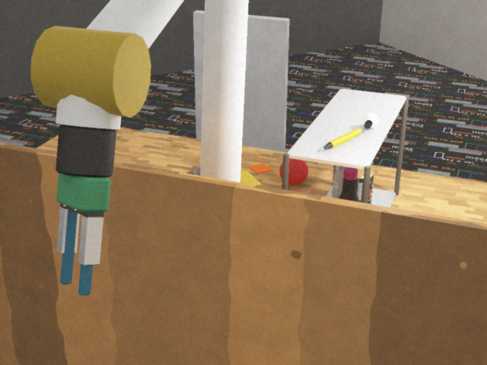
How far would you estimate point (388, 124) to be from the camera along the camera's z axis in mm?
1686

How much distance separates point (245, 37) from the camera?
4.454 feet

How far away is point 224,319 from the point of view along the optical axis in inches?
50.41

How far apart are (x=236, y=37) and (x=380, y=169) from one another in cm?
93.1

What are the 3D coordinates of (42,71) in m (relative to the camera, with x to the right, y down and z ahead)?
(-0.247, -0.136, 0.899)

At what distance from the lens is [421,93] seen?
486.9 cm

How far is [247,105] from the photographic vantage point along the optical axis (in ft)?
12.72

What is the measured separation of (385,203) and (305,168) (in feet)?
0.79

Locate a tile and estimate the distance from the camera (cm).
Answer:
[260, 168], 213.4 cm

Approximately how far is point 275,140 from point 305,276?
2747 millimetres

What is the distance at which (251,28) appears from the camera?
3.70 m

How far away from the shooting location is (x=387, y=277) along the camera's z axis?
112.9cm

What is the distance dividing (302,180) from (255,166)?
0.19m

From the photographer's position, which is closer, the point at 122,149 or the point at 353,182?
the point at 353,182

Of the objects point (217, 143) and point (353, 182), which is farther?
point (353, 182)

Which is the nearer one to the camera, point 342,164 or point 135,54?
point 135,54

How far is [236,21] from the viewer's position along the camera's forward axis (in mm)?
1326

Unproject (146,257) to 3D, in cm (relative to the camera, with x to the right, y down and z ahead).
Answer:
(-17.1, 13.2, 128.7)
